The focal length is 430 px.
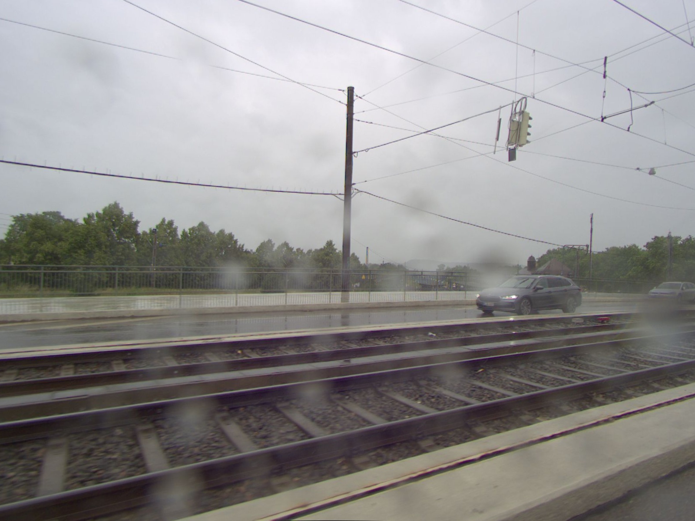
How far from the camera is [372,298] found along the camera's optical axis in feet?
62.3

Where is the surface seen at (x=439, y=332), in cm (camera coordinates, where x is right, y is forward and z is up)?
(202, 951, -153)

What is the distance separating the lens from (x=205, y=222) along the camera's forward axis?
250 ft

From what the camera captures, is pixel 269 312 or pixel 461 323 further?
pixel 269 312

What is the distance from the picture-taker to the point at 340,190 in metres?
24.2

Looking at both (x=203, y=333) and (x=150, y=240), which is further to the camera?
(x=150, y=240)

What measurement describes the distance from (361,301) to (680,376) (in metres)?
13.2

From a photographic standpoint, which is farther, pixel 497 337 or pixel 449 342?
pixel 497 337

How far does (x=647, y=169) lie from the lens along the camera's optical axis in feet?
83.6

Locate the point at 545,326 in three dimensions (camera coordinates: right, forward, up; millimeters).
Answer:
(4523, 9934, -1443)

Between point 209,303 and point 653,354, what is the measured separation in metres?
12.7

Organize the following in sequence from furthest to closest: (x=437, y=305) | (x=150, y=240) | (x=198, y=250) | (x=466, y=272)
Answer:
1. (x=198, y=250)
2. (x=150, y=240)
3. (x=466, y=272)
4. (x=437, y=305)

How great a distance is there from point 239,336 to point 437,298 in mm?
14521

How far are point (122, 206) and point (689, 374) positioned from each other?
63.1 m

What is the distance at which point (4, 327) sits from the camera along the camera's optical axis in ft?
39.1

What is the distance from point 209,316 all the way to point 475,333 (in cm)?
989

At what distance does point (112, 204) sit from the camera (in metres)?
57.9

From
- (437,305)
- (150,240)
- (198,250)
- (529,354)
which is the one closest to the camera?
(529,354)

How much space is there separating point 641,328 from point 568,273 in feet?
88.6

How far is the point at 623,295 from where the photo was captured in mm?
30626

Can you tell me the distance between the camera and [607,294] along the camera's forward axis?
96.8 ft

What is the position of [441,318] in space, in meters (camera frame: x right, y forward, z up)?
(2.51, 11.54, -1.49)

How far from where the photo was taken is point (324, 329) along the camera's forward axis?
9307 mm
